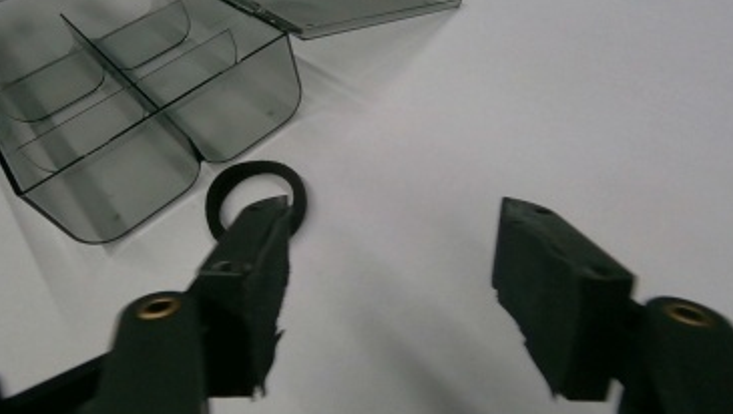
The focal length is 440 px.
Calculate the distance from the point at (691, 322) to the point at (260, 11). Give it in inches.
7.9in.
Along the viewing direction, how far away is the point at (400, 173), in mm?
192mm.
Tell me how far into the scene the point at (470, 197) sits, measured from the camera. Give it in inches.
7.1in.
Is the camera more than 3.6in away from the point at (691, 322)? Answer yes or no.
No.
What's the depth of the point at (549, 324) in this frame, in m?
0.078m.
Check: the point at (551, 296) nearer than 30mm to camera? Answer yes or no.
No.
